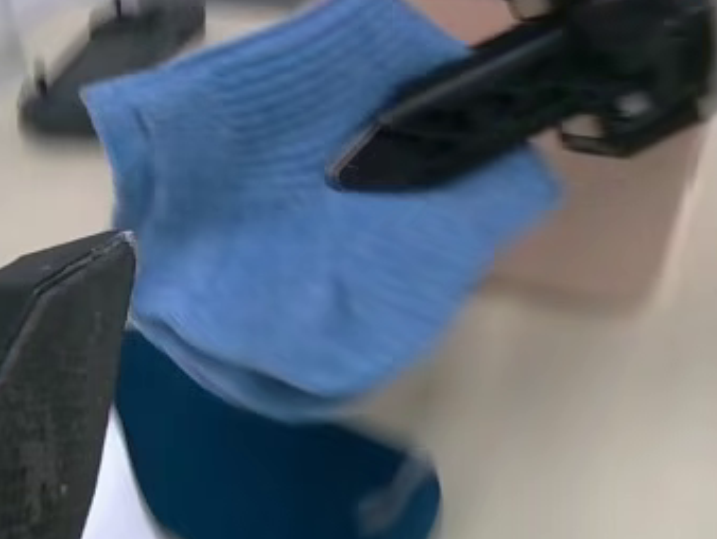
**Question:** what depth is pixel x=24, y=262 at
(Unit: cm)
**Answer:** 8.5 centimeters

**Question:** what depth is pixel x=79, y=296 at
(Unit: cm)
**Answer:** 8.2 centimeters

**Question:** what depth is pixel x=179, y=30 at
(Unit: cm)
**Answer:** 67.4 centimeters

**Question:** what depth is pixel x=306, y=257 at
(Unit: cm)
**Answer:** 20.6 centimeters

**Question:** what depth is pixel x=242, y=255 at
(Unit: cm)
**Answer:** 20.3 centimeters

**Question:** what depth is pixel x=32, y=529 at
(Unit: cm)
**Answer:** 7.1 centimeters

